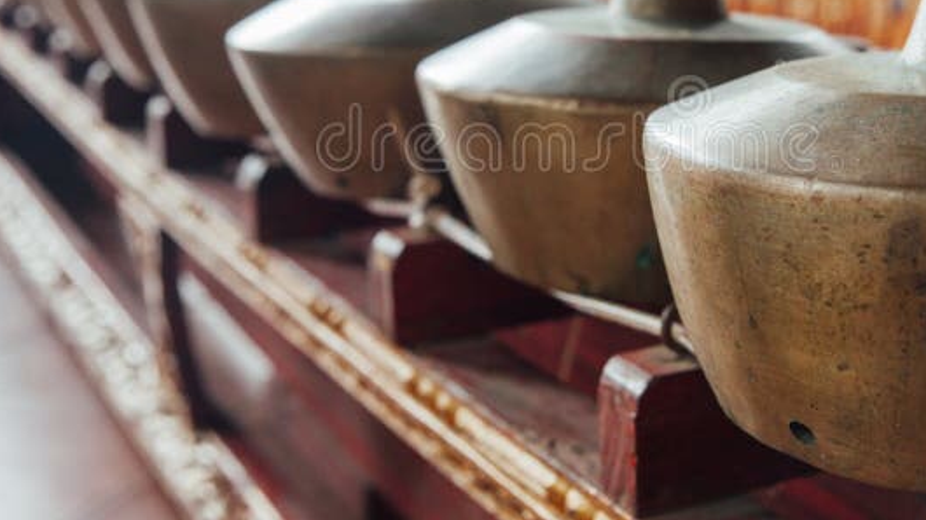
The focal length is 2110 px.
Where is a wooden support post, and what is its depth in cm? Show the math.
Pixel: (673, 437)
Edges: (600, 388), (755, 487)
Apparent size = √((755 - 600)² + (487 - 388)²) = 184 px
Real size ≈ 8.9 cm
Depth = focal length · real size / apparent size = 2110 · 8.9 / 184 = 102.1 cm
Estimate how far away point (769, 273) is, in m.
0.85
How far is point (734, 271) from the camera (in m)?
0.86
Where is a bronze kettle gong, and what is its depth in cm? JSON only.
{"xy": [591, 117], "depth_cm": 102.8}
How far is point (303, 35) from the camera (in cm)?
125.7
